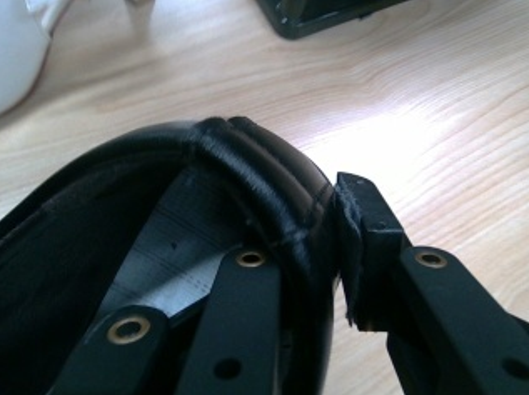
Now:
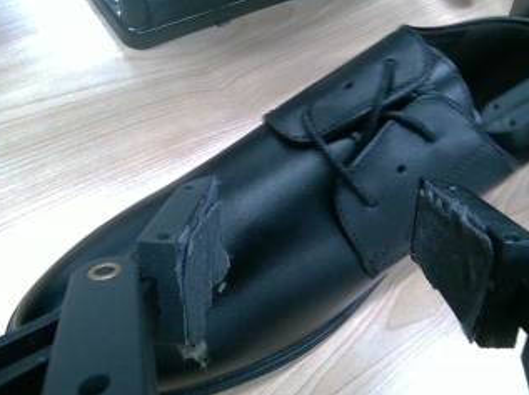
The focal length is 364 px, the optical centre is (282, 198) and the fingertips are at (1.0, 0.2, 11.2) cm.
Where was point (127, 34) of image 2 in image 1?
[281, 25]
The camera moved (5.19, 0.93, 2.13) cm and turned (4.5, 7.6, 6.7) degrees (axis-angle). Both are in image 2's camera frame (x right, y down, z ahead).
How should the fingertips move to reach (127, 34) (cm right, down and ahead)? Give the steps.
Same point in image 1: (281, 25)
Lens distortion: small
Corrected for the turn = (281, 25) rotated by (-4.5, -7.6, -6.7) degrees = (215, 61)
Parallax in x = 215 − 127 = 88 px
Pixels from centre = 215 − 282 = -67 px
Depth = (focal length × move right − pixels from centre × move ahead) ÷ parallax = (364 × 5.19 − (-67) × 2.13) ÷ 88 = (1889.16 − (-142.71)) ÷ 88 = 2031.87 ÷ 88 = 23.1 cm
Right of the camera ≈ -9.9 cm
Down from the camera ≈ -10.6 cm
From the fingertips = (right, down, depth) − fingertips = (-9.9, -10.6, 23.1) − (1.0, 0.2, 11.2) = (-10.9, -10.8, 11.9) cm
Between the fingers? no
